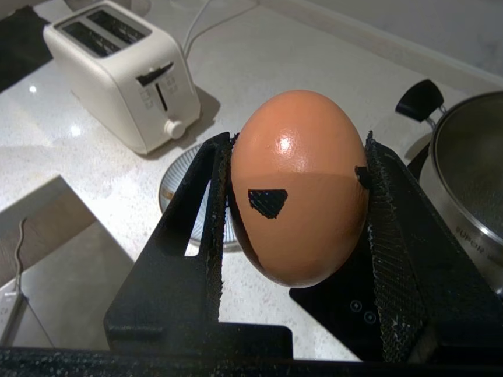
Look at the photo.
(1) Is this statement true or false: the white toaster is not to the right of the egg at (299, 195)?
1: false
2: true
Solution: 2
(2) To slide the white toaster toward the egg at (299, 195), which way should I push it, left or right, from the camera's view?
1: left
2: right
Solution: 2
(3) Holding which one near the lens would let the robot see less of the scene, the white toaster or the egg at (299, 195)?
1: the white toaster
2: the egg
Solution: 1
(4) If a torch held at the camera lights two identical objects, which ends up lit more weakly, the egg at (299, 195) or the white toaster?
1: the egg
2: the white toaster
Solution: 2
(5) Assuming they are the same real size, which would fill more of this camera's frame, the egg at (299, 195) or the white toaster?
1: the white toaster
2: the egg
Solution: 2
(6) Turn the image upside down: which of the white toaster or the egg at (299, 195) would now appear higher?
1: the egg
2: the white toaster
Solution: 1
